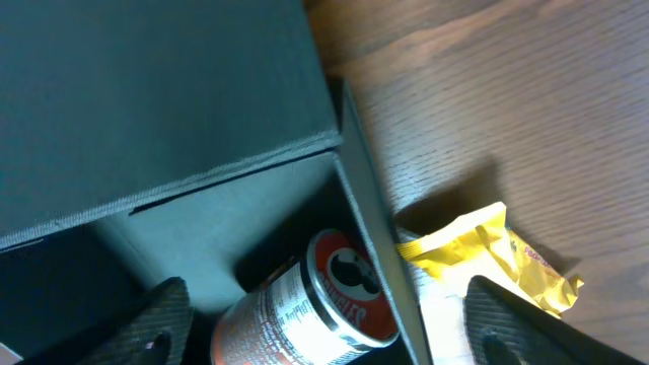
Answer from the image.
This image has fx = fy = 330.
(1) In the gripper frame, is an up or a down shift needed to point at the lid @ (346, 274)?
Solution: down
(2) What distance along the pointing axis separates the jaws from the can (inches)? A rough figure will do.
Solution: 2 inches
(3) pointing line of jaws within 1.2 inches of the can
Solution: nope
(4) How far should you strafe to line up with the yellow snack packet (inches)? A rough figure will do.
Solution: right 3 inches
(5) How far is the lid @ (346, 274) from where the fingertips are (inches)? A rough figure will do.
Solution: 3 inches
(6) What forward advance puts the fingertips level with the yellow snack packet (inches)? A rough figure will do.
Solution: 3 inches
